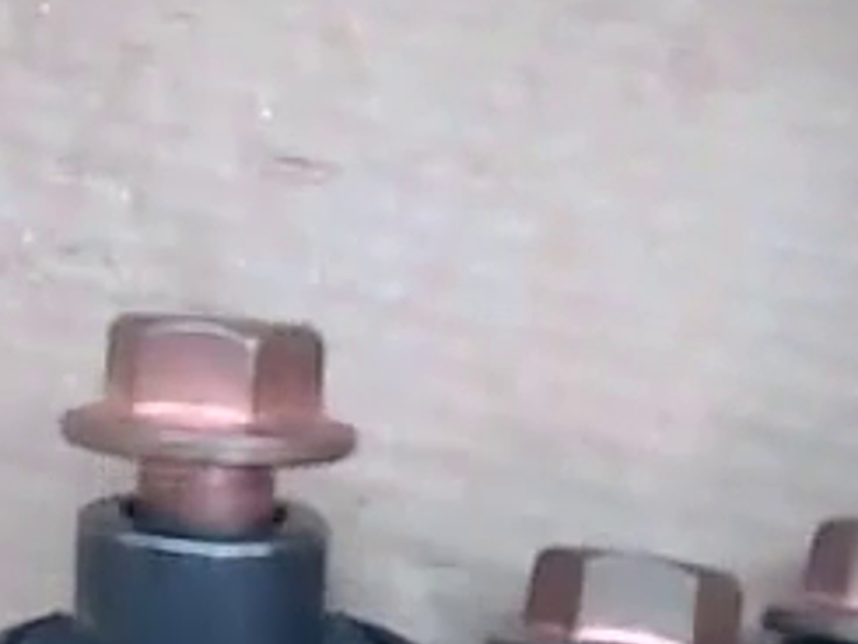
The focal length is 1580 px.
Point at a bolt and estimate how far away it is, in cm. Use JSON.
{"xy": [625, 621], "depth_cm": 12.4}
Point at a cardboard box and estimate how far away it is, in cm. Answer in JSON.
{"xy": [789, 15], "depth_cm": 15.3}
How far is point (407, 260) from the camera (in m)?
0.152
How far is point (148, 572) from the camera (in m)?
0.109
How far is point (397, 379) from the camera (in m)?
0.150
